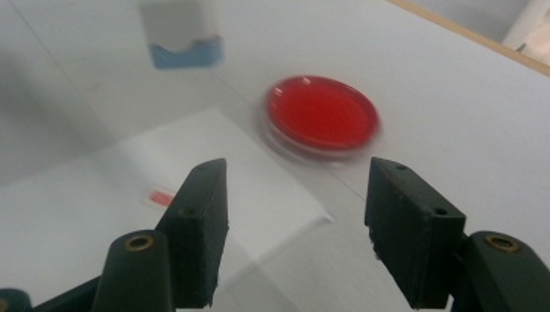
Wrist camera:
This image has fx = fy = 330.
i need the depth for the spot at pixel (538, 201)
20.9cm
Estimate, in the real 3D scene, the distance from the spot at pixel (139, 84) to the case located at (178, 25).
13.3cm
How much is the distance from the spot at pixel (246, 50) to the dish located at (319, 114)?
10.9cm
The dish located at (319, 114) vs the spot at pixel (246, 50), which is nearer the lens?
The dish located at (319, 114)
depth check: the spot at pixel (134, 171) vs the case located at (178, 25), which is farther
The spot at pixel (134, 171)
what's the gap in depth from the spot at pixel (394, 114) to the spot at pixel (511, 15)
116.4cm
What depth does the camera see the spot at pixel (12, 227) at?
14.4cm
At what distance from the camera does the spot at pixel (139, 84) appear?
23.2cm
